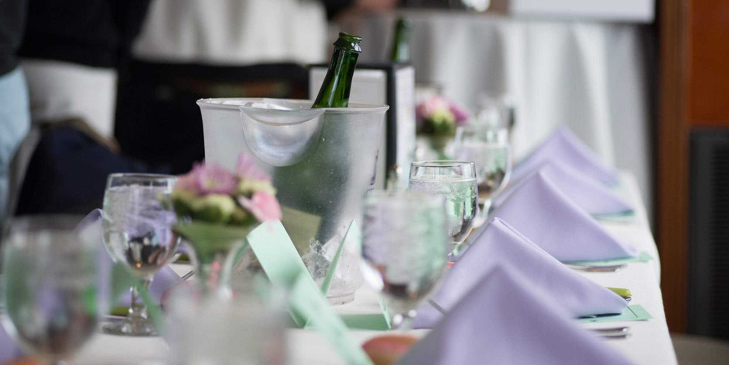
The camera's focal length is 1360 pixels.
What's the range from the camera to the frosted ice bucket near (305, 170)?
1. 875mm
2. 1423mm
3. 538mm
2.
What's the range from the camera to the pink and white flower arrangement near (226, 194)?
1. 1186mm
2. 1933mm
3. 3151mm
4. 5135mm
1.
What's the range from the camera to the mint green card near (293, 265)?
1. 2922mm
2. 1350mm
2.
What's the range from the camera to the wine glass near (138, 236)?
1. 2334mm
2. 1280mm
2.
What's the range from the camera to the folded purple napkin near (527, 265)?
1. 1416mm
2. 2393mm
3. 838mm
1.
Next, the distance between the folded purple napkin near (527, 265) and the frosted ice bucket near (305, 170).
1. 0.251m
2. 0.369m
1.
